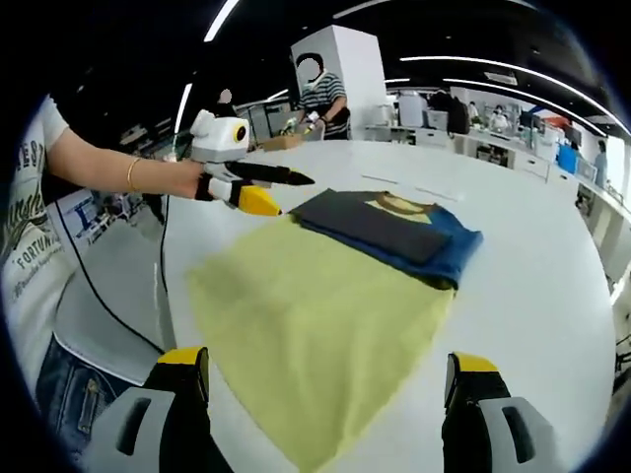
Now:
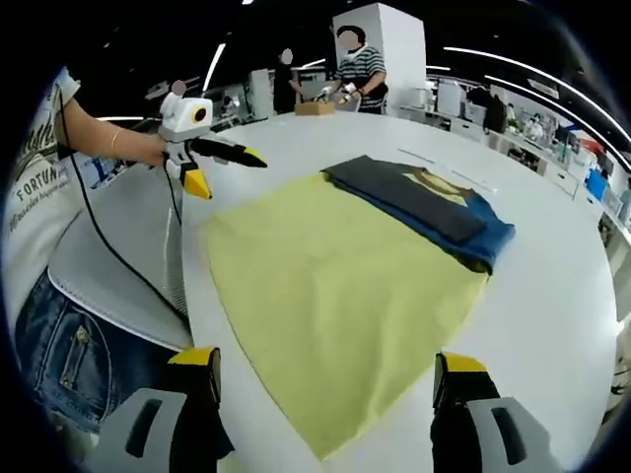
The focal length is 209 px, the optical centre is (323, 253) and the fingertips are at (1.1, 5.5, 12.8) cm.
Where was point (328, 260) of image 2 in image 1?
[299, 303]
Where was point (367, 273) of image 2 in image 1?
[334, 310]
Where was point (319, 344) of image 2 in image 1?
[296, 380]
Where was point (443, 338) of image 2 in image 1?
[410, 362]
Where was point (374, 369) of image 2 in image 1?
[345, 397]
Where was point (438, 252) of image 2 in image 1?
[402, 278]
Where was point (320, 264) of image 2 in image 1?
[292, 307]
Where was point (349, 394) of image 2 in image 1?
[325, 421]
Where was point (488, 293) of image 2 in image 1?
[455, 308]
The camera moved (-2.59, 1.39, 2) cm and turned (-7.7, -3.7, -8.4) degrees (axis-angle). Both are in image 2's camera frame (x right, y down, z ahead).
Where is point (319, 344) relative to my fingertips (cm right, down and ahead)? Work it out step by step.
Match in image 1: (296, 380)
Lens distortion: too large to triangulate
Depth by eye ≈ 16.1 cm
Right of the camera ≈ -0.3 cm
Down from the camera ≈ 7.5 cm
Offset = (right, down, depth) - fingertips = (-0.3, 7.5, 16.1) - (1.1, 5.5, 12.8) = (-1.4, 2.0, 3.3) cm
Between the fingers? no
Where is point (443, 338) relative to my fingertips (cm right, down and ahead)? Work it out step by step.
Match in image 1: (410, 362)
Lens distortion: too large to triangulate
Depth by eye ≈ 14.7 cm
Right of the camera ≈ 10.2 cm
Down from the camera ≈ 7.2 cm
Offset = (right, down, depth) - fingertips = (10.2, 7.2, 14.7) - (1.1, 5.5, 12.8) = (9.1, 1.7, 1.9) cm
Between the fingers? no
